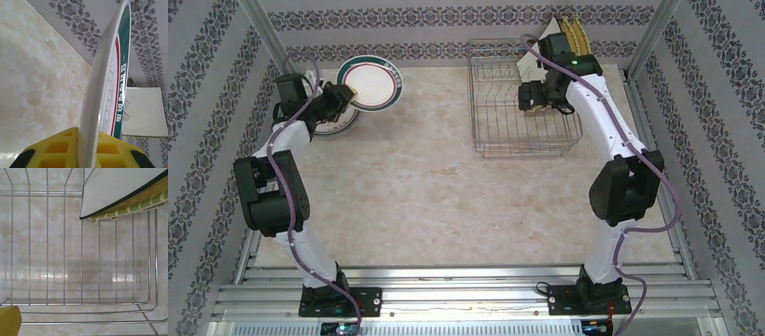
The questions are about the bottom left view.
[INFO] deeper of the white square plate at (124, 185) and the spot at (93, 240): The spot at (93, 240).
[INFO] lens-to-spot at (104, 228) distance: 29.0 cm.
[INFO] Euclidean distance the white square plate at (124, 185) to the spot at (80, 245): 14.8 cm.
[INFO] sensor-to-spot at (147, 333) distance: 27.6 cm.
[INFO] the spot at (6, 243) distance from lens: 29.6 cm.
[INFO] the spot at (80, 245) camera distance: 29.0 cm.
